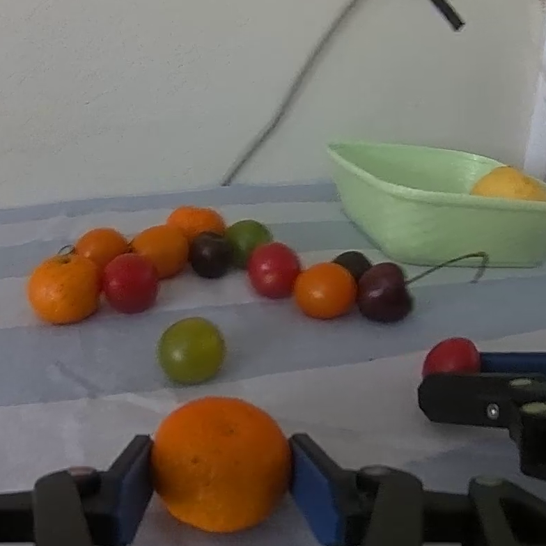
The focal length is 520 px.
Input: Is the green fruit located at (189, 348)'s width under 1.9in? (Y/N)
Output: Y
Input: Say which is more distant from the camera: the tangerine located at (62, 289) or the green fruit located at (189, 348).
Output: tangerine
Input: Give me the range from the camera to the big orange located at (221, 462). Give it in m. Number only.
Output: 0.132
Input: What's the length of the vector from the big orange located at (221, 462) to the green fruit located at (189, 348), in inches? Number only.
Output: 3.0
